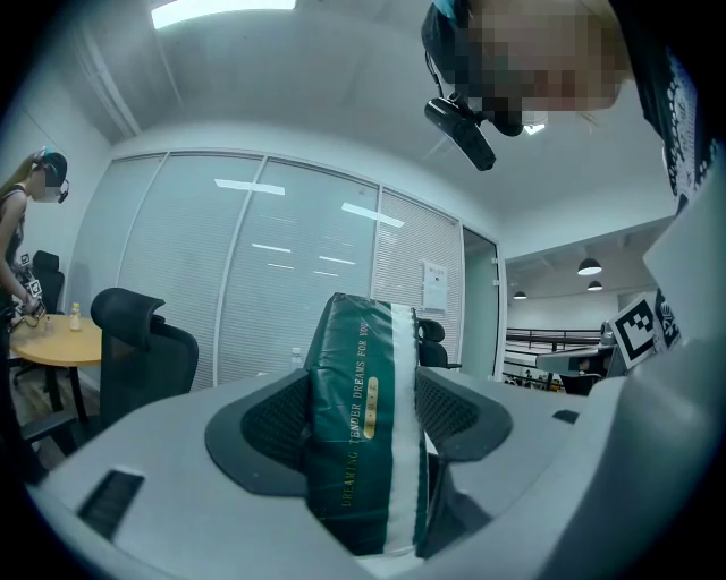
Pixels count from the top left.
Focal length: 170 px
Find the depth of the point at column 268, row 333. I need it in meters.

Roughly 1.093 meters.

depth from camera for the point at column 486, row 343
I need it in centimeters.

196.9 centimeters.

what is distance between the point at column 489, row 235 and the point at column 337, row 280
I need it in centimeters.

The distance is about 230.4 centimeters.

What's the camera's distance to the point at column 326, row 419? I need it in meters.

Estimated at 0.073 meters.

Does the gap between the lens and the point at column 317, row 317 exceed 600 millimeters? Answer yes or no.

yes

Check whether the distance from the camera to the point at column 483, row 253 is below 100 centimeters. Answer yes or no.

no

